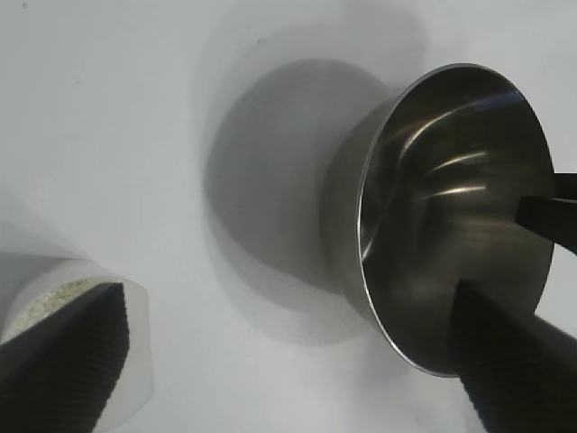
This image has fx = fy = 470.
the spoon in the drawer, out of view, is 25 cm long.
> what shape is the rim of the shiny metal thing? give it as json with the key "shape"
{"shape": "round"}
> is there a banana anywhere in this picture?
no, there's no banana in view.
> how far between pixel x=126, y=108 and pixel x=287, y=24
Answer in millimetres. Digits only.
142
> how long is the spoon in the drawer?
25 cm
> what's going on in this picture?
a tilted metal bowl and a white cup-like container are on a pale surface, with dark gripper parts at the edges.
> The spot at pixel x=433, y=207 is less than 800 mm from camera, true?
Yes
